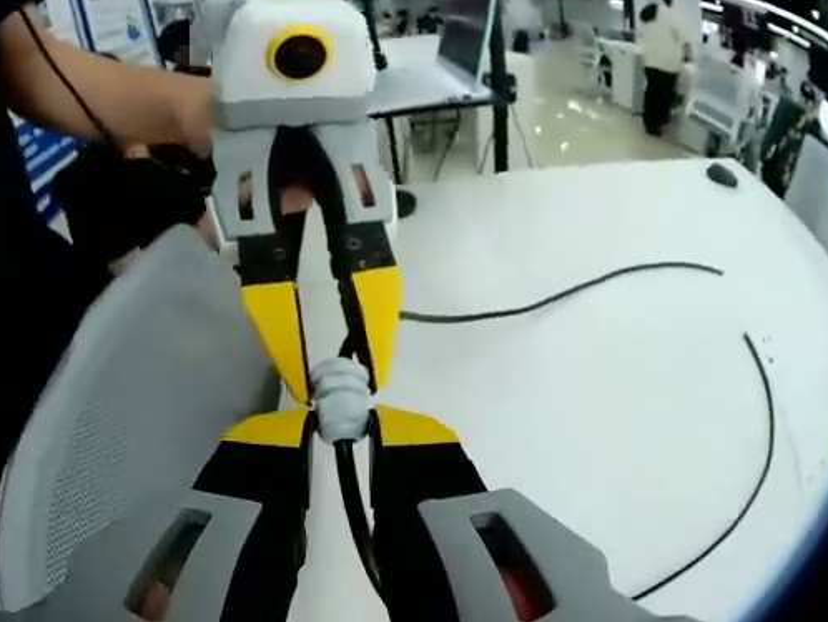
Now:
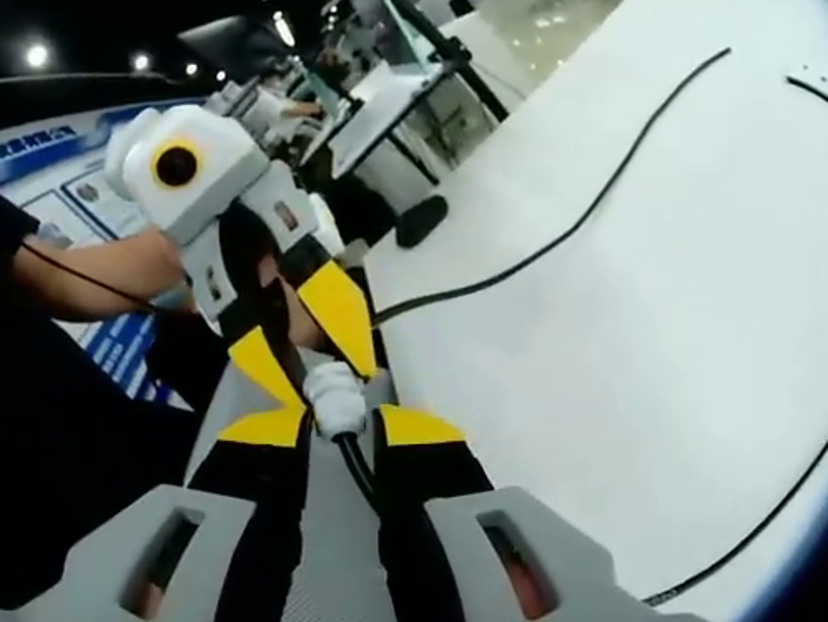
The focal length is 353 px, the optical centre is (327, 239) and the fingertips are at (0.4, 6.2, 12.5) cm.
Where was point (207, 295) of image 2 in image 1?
[232, 204]
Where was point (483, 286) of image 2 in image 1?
[429, 321]
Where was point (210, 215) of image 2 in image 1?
[277, 121]
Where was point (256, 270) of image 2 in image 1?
[280, 193]
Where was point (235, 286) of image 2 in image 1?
[273, 217]
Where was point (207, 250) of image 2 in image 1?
[252, 152]
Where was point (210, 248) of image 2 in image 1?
[257, 153]
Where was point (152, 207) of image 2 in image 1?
[236, 73]
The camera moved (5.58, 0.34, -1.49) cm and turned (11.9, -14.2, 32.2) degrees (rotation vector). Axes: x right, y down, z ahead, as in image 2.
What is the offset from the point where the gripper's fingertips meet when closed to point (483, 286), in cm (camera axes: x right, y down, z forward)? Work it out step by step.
Match in image 1: (429, 321)
Lens distortion: too large to triangulate
Estimated depth: about 33.8 cm
Right of the camera: about 16.0 cm
Down from the camera: about 4.9 cm
From the fingertips = (right, down, depth) - fingertips = (16.0, 4.9, 33.8) - (0.4, 6.2, 12.5) = (15.6, -1.3, 21.3) cm
Between the fingers? no
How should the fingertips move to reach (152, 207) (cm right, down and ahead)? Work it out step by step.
Match in image 1: (236, 73)
Lens distortion: large, but it has little effect on this depth
Without the rotation = (236, 73) rotated by (-11.9, 14.2, -32.2) degrees = (277, 201)
Parallax in x = 277 - 152 = 125 px
Pixels from centre = 277 - 327 = -50 px
Depth = (focal length * move right - pixels from centre * move ahead) / parallax = (353 * 5.58 - (-50) * (-1.49)) / 125 = (1969.74 - 74.5) / 125 = 1895.24 / 125 = 15.2 cm
Right of the camera: about -8.3 cm
Down from the camera: about -1.5 cm
From the fingertips = (right, down, depth) - fingertips = (-8.3, -1.5, 15.2) - (0.4, 6.2, 12.5) = (-8.7, -7.7, 2.7) cm
Between the fingers? no
